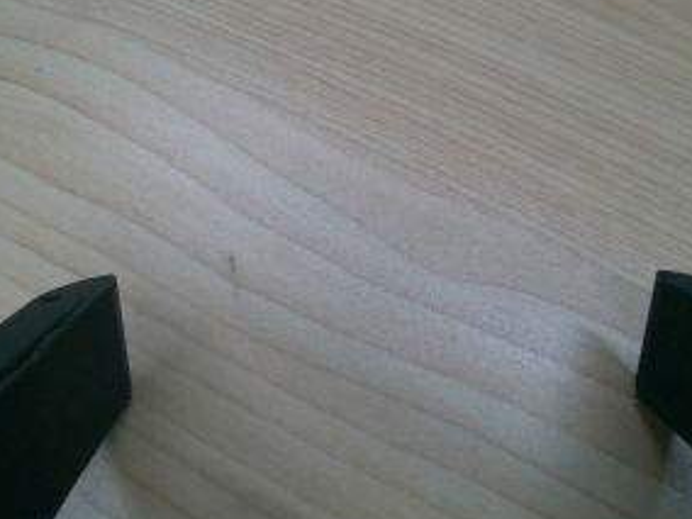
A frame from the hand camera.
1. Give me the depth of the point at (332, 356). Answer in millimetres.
100
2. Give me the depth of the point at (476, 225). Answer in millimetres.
112
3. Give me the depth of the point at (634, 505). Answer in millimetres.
90
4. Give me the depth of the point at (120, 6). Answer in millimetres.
140
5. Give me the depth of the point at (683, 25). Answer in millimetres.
139
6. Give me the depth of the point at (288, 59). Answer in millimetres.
132
